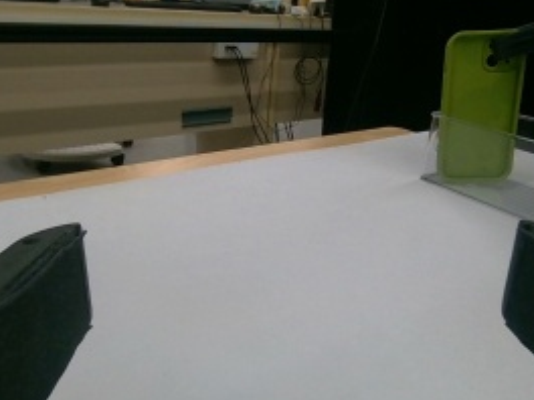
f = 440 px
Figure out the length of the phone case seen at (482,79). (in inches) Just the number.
5.9
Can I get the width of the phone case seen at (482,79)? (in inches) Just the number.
3.2
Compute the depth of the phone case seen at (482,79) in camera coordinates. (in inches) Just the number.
17.8
